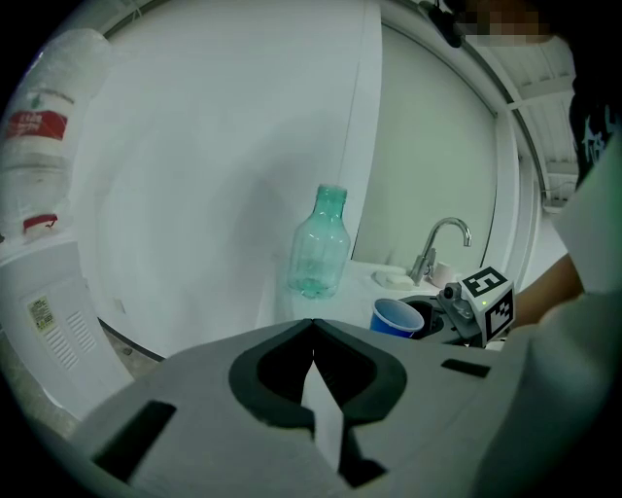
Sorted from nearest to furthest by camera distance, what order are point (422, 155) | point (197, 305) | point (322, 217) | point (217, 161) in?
point (322, 217)
point (217, 161)
point (197, 305)
point (422, 155)

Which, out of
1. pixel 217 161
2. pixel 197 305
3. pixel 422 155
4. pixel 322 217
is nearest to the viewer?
pixel 322 217

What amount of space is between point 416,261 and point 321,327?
529 millimetres

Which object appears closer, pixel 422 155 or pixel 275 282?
pixel 275 282

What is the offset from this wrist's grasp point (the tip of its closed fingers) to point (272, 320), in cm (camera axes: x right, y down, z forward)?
(-6.6, 5.5, 9.2)

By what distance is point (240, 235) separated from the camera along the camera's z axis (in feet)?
1.360

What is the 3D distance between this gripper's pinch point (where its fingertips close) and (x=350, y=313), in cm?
19.9

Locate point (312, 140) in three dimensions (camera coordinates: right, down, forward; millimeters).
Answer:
(3, -314, 371)

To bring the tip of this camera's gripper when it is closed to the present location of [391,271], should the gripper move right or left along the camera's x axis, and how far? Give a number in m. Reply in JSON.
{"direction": "right", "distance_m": 0.264}

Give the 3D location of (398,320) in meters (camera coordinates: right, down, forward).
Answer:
(0.127, 0.106, 0.183)

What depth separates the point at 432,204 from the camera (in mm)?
609

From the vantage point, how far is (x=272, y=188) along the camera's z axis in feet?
1.290

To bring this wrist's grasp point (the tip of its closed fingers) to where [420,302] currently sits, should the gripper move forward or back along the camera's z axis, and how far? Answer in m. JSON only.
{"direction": "forward", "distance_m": 0.085}

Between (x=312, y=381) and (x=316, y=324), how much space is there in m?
0.103

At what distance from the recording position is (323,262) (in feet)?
0.979

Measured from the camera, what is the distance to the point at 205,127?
319 mm

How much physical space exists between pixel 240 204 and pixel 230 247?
13.4 centimetres

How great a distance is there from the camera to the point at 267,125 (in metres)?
0.346

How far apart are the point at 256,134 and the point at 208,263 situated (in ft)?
1.394

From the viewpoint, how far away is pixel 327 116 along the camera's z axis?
355mm

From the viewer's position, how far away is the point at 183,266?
1.355ft

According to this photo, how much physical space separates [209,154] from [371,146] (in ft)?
1.645

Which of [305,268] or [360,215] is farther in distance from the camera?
[360,215]

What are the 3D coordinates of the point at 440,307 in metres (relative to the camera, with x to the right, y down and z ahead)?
(0.193, 0.090, 0.168)

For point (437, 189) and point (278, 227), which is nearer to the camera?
point (278, 227)

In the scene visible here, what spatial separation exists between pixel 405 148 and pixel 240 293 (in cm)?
91.0

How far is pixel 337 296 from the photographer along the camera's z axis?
337 mm
